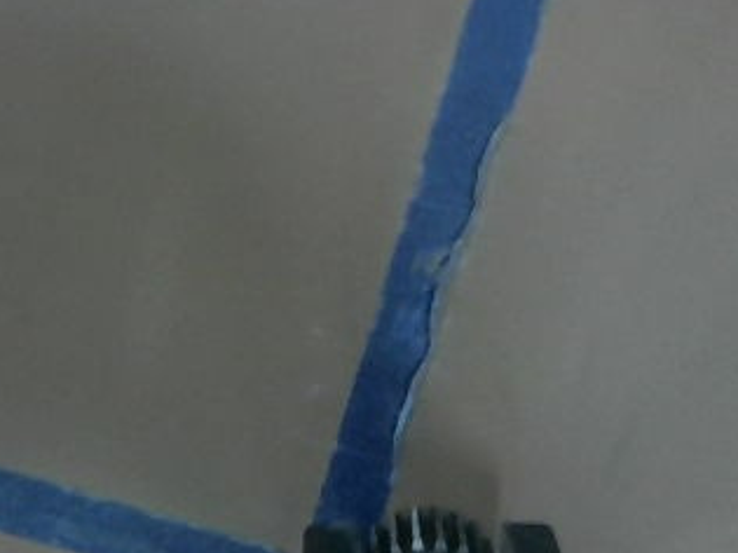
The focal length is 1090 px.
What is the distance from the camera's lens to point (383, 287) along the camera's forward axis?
0.155 meters

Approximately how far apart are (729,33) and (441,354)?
5.9 cm

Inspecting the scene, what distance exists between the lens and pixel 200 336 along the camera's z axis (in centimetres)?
15.7

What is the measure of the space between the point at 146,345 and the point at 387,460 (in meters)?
0.039

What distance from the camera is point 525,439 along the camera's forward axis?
0.160 m

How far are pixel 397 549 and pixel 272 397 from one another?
1.09 inches

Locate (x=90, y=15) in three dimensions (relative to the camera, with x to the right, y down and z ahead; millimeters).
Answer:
(-38, -36, 145)

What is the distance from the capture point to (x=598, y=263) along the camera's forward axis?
15.3 cm

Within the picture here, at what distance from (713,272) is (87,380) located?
3.57 inches

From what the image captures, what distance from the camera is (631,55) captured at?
0.478ft

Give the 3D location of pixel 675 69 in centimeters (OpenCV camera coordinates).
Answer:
(4.1, -2.8, 14.6)

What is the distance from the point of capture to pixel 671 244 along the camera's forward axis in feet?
0.501

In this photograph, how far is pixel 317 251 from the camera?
0.153 meters

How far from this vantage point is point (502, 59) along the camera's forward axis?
14.6 cm

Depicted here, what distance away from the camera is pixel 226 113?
0.148 meters

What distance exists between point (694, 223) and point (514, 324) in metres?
0.029

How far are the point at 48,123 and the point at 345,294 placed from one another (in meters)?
0.048

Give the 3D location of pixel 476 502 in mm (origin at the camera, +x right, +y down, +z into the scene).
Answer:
(16, 33, 163)
